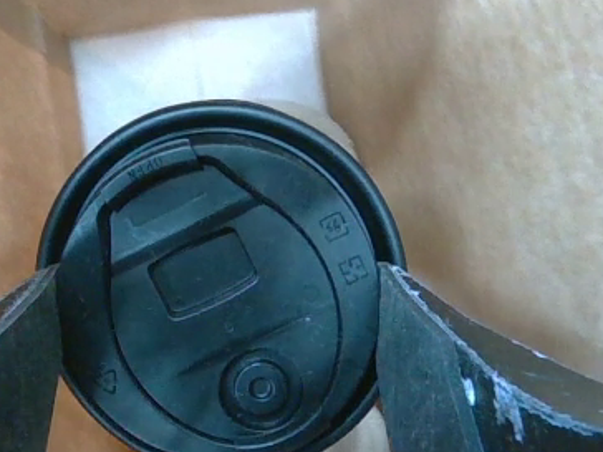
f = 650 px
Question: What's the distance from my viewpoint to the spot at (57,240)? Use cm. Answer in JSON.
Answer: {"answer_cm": 14.0}

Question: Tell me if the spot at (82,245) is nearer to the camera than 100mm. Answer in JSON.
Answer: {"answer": false}

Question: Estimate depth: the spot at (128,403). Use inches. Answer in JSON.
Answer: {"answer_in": 5.4}

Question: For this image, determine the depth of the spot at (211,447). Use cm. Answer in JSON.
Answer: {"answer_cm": 14.0}

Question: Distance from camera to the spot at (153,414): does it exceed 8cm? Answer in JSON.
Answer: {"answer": true}

